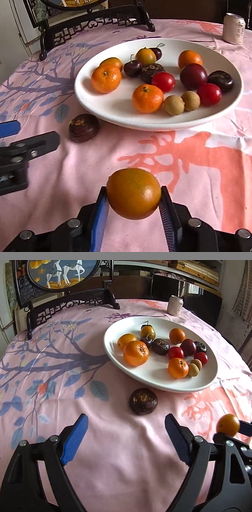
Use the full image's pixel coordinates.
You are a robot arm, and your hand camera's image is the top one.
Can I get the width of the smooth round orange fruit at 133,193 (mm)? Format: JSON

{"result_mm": 36}

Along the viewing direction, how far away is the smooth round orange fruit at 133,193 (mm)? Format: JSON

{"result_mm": 102}

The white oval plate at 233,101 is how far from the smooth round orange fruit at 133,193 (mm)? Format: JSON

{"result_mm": 157}

